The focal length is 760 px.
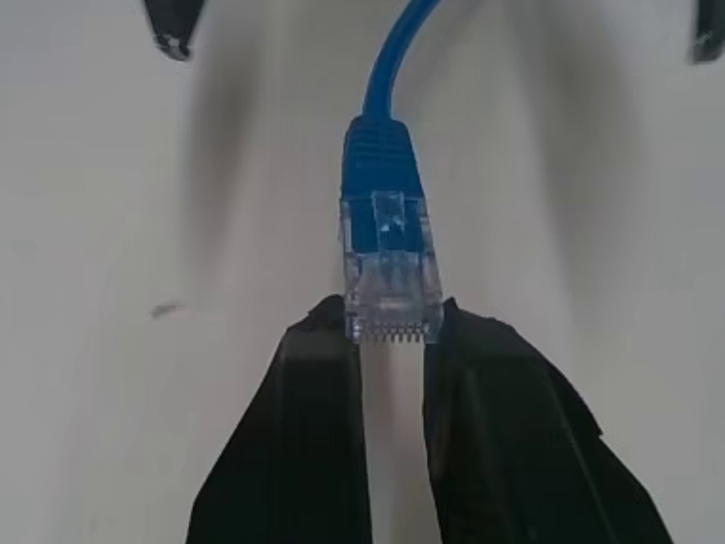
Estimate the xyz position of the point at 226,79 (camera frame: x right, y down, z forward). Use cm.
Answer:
(-3.6, -5.1, 19.7)

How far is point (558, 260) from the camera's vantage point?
0.500ft

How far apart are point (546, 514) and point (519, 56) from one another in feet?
0.478

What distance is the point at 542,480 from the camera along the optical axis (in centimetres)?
6.6

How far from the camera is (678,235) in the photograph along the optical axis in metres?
0.152

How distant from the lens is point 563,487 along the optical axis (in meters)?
0.066

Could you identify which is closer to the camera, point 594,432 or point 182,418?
point 594,432

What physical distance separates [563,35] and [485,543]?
15.2cm

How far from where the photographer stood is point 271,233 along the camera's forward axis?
166mm

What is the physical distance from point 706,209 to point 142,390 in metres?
0.119

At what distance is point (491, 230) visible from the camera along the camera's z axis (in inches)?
6.24

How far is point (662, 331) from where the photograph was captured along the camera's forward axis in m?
0.141

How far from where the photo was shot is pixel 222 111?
19.0cm

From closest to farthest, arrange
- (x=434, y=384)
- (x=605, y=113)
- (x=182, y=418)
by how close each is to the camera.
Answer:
1. (x=434, y=384)
2. (x=182, y=418)
3. (x=605, y=113)

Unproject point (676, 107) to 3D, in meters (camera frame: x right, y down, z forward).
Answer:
(0.071, -0.037, 0.172)

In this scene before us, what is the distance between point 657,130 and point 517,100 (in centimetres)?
3.2

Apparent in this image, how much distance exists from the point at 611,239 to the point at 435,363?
8.2 centimetres

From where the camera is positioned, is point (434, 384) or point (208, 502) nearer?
point (208, 502)

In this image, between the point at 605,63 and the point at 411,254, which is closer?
the point at 411,254

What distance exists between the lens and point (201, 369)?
14.8 cm

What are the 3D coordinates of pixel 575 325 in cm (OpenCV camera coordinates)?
(4.0, 1.0, 14.4)

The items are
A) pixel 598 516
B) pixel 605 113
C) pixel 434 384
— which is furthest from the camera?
pixel 605 113
